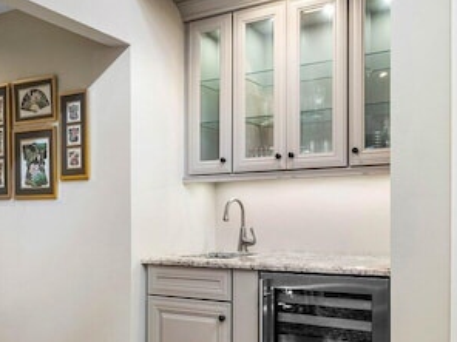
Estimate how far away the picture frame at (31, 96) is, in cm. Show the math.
Opposite edges: (34, 79), (34, 121)
True span ≈ 25.7 cm
Span in pixels = 121 − 79 = 42 px
Focal length ≈ 500 px
Depth = focal length × true span ÷ span in pixels = 500 × 25.7 ÷ 42 = 306.0 cm
